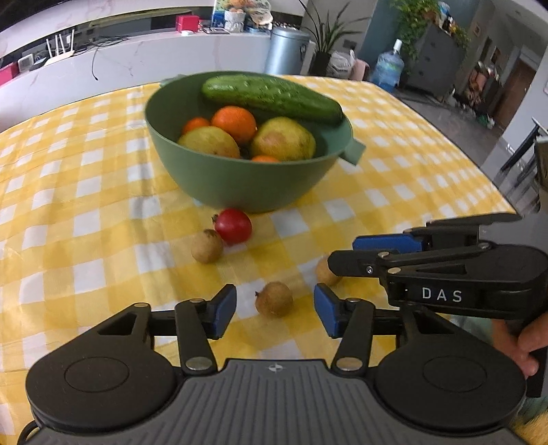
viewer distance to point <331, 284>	0.202 m.
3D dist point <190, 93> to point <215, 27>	1.639 m.
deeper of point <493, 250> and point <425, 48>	Point <425, 48>.
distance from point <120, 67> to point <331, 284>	1.626 m.
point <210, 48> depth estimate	1.272 m.
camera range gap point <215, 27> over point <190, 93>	1.055 m.
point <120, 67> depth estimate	1.067 m.
